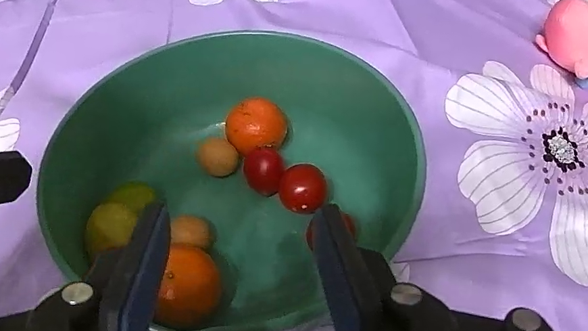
[request] The small red tomato at column 302, row 191 or the green bowl at column 140, row 124, farther from camera?
[reply] the green bowl
[request] To pick up the small red tomato at column 302, row 191, how wide is it across? No need to be exact.
[reply] 0.03 metres
[request] Tell me the distance from the camera to the purple cloth at column 553, row 206. No need to be exact.
[reply] 0.24 metres
